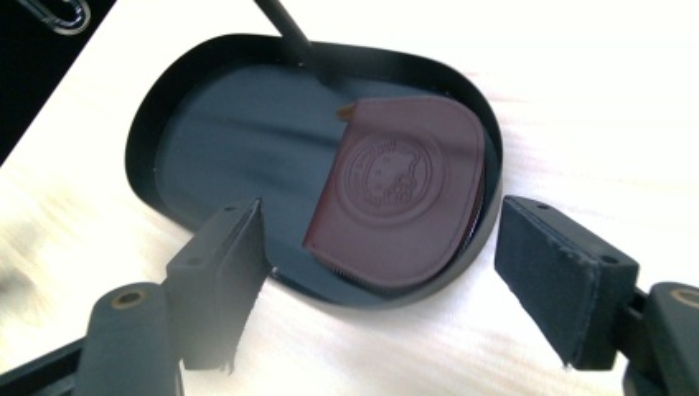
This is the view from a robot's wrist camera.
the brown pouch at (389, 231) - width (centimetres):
8.4
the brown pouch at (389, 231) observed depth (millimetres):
180
